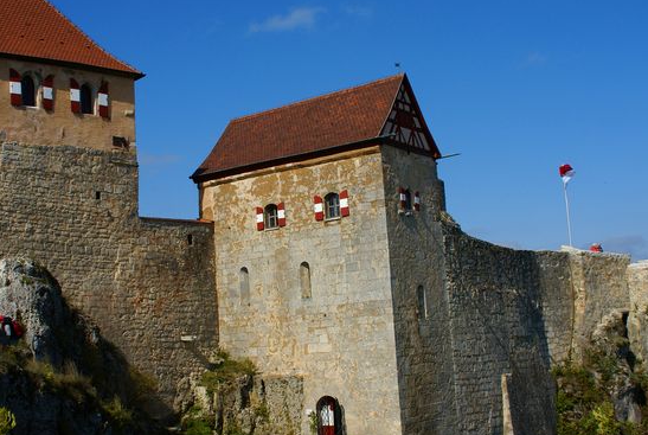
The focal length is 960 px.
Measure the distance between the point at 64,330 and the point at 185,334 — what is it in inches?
205

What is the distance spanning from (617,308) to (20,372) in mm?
26067

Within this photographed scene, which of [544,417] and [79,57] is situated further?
[544,417]

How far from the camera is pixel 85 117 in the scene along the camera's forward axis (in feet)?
86.2

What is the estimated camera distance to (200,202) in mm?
29667

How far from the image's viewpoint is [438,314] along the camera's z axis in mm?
27312

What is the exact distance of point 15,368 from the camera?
19424mm

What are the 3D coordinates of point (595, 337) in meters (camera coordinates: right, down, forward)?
(10.35, 4.57, 36.65)

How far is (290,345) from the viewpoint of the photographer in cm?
2696

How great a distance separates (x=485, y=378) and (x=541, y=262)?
25.0 feet

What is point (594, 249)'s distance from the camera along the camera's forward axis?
1541 inches

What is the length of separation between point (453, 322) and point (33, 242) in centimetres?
1196

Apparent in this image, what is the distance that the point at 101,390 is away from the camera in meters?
23.8

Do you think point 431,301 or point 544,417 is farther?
point 544,417

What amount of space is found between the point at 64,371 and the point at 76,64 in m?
8.84

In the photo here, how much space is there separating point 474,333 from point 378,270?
4.67m

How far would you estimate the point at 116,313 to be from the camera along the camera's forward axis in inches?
1020

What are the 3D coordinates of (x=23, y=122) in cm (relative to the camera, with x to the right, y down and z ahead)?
(-790, -249, 2502)

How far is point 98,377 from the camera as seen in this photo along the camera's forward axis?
2393 centimetres

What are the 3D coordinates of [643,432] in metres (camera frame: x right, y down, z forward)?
(11.59, 7.78, 34.76)

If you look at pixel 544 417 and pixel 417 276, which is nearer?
pixel 417 276
